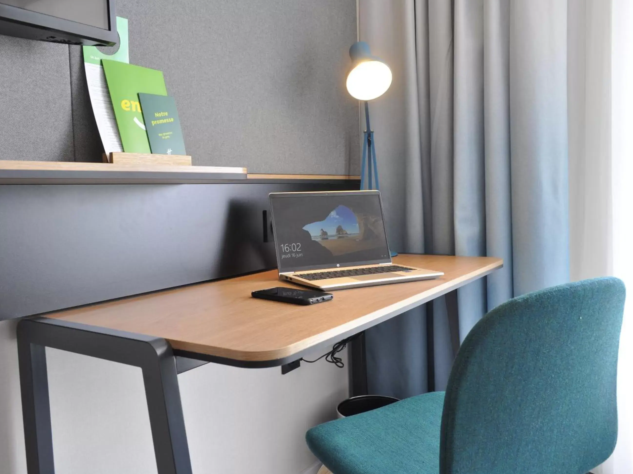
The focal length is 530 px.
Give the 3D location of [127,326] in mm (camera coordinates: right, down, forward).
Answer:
(-315, 150, 878)

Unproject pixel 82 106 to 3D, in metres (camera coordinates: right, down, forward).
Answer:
(-0.49, -0.27, 1.10)

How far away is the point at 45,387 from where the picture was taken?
3.19ft

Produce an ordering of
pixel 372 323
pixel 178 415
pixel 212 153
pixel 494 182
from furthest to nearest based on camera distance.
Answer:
pixel 494 182
pixel 212 153
pixel 372 323
pixel 178 415

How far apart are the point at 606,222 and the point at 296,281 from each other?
3.02ft

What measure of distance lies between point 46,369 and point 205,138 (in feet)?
2.25

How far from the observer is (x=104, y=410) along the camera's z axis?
1164mm

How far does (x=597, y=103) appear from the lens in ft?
4.97

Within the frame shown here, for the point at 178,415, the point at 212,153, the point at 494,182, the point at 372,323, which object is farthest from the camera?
the point at 494,182

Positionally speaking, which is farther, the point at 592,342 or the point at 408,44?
the point at 408,44

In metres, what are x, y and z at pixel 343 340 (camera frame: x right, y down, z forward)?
(0.10, 0.38, 1.94)

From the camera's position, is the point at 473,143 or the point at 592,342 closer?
the point at 592,342

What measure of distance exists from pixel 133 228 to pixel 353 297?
512mm

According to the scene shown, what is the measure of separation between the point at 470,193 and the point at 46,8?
51.0 inches

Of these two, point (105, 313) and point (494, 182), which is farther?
point (494, 182)

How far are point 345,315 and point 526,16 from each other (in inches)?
46.5

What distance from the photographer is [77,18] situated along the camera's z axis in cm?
99

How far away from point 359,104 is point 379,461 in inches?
56.3

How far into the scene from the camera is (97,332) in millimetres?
825

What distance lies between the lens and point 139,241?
119cm

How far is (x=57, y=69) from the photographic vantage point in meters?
1.06

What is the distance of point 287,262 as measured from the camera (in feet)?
4.63

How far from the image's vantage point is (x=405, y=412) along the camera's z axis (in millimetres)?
1186
